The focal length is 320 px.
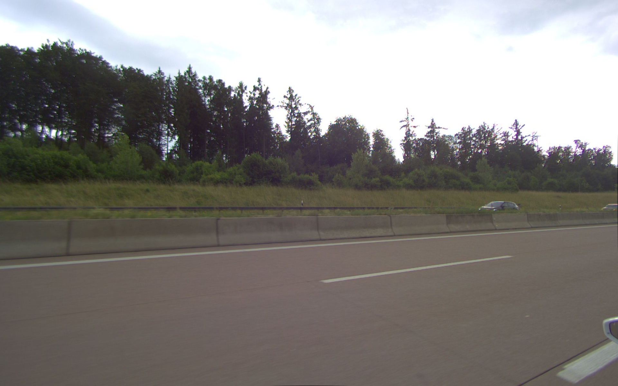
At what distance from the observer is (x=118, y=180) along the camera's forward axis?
3164 cm

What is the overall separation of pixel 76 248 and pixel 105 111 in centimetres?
7936

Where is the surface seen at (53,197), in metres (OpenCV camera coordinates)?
(-20.25, 0.20, 24.86)

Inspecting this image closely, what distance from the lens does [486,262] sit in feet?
23.7

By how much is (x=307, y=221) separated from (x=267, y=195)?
25572mm

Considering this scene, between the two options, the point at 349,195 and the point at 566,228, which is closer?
the point at 566,228

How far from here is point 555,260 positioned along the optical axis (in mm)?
7857

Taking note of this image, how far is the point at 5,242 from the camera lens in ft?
22.9

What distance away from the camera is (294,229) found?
35.0 feet

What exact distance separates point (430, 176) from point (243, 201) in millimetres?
39070

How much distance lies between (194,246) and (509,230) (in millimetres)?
13862

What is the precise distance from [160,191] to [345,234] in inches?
998

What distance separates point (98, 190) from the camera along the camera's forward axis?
28.5 metres

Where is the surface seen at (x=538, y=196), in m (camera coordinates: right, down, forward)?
(46.65, 0.30, 65.26)

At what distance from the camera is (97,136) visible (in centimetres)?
7896

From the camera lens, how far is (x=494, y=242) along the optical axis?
10652 mm

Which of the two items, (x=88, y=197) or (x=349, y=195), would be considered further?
(x=349, y=195)

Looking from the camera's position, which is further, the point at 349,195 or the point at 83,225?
the point at 349,195

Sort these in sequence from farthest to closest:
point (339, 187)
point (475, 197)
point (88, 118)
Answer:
point (88, 118) → point (475, 197) → point (339, 187)

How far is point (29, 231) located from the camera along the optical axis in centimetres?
723

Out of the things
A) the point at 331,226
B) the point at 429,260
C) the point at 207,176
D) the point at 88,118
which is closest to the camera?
the point at 429,260

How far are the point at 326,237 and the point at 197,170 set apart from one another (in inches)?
1270

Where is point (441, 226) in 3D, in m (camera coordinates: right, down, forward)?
(5.92, 1.36, 14.39)
